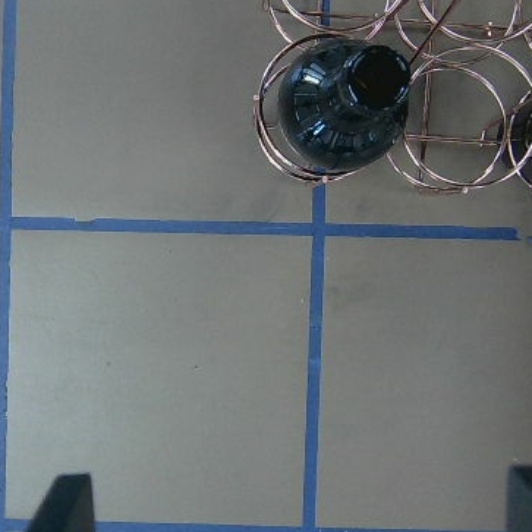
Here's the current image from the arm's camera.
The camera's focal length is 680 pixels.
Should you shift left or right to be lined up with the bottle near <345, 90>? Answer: The answer is right.
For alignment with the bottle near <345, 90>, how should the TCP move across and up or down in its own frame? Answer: It's 28 mm to the right and 107 mm up in the gripper's frame.
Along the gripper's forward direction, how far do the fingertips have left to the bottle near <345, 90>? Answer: 124 mm more.
